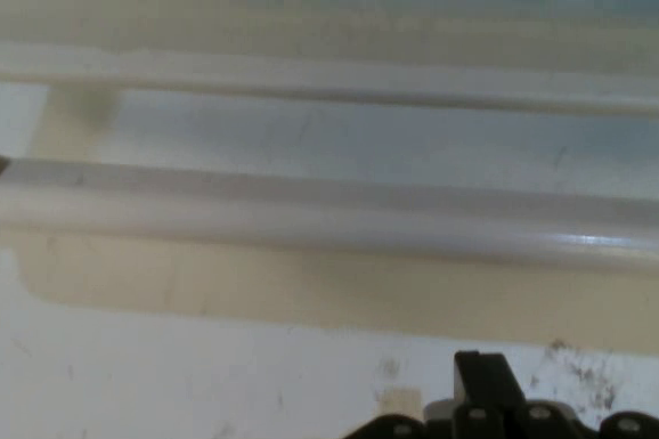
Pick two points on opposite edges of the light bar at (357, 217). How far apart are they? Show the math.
Actual size ≈ 2.0 cm
Edge pixels: (355, 250), (360, 183)
Apparent size = √((360 - 355)² + (250 - 183)²) = 67 px
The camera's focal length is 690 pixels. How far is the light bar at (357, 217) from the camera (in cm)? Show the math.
Depth = focal length × actual size / apparent size = 690 × 2.0 / 67 = 20.6 cm
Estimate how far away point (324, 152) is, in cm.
31.7
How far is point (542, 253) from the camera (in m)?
0.192
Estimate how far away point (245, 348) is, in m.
0.298
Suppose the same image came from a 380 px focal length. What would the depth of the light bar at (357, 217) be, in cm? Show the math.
Depth = focal length × actual size / apparent size = 380 × 2.0 / 67 = 11.3 cm
